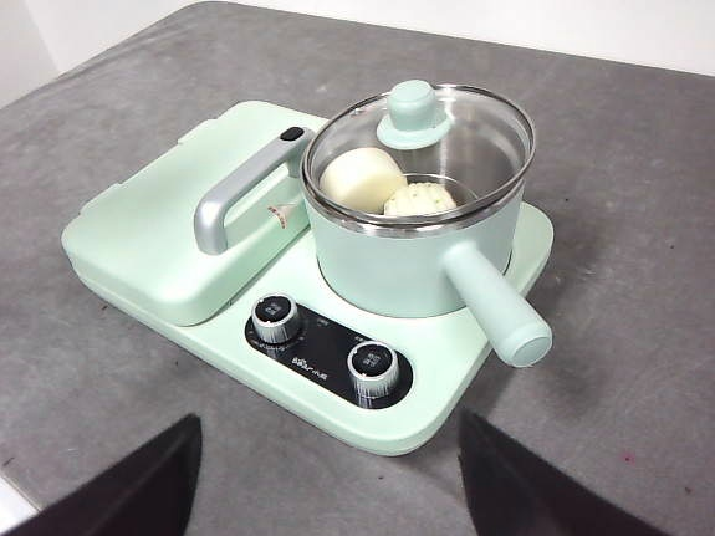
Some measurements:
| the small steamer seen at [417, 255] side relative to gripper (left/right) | Right. |
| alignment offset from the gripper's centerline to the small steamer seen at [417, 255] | Right: 57 mm, down: 33 mm. |
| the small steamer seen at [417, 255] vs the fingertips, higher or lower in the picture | Higher. |
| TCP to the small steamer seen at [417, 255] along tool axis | 238 mm. |
